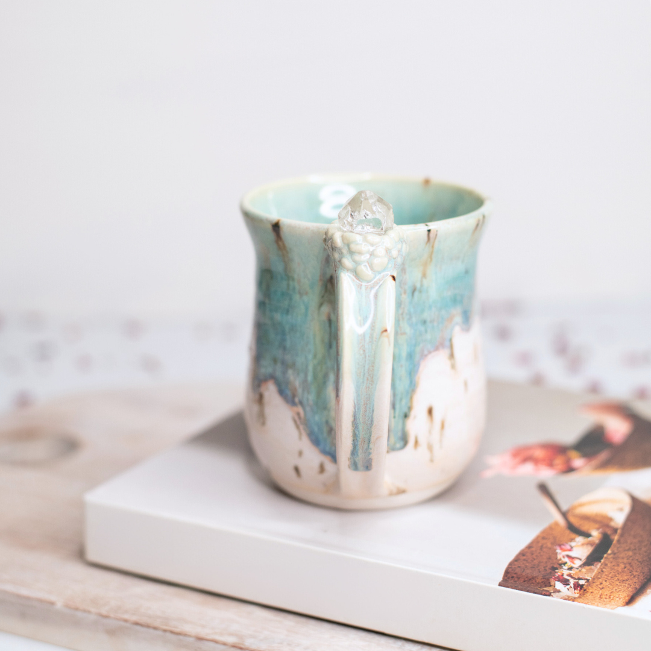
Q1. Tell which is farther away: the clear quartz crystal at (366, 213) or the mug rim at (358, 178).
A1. The mug rim

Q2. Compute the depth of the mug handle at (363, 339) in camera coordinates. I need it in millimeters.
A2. 381 mm

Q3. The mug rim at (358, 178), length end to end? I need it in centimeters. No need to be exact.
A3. 9 cm

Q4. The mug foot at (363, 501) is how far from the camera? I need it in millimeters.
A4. 431 mm

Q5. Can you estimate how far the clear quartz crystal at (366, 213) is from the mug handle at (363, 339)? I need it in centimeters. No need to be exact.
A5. 4 cm

